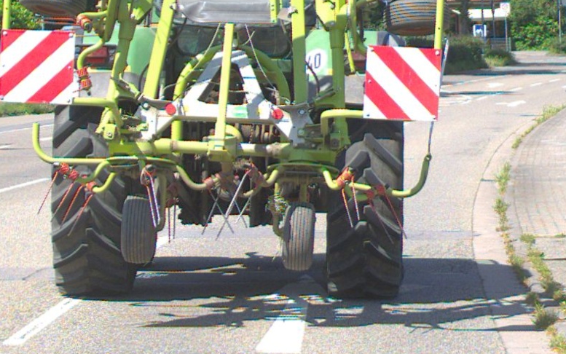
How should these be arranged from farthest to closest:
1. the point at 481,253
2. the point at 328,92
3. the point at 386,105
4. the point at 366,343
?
the point at 481,253
the point at 328,92
the point at 366,343
the point at 386,105

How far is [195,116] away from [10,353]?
1.75m

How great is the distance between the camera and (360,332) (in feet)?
48.4

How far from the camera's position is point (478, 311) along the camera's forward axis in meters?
16.0

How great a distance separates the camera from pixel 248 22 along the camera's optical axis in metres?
13.7

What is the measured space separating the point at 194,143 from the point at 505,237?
305 inches

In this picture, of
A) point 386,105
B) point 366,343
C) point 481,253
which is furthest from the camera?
point 481,253

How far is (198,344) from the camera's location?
14051mm

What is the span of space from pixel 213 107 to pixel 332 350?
1620 millimetres

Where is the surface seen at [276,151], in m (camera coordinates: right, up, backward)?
(-0.04, 0.16, -16.10)

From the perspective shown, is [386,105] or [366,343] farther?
[366,343]

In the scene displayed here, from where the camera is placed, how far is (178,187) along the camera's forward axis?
14.4 m

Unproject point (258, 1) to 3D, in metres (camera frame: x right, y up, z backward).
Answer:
(-0.14, 0.96, -13.78)

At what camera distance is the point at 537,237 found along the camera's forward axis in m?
22.1

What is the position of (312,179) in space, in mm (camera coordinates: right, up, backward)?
(168, -16, -14356)

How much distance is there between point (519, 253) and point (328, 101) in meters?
5.84

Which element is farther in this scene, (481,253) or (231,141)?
(481,253)

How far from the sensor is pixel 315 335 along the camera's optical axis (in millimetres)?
14522

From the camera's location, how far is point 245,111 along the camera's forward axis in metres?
14.3

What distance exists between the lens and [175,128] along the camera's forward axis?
14.4m

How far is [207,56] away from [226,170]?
75cm

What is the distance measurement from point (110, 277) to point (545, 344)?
3138mm

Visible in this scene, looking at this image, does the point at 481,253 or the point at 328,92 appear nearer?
the point at 328,92
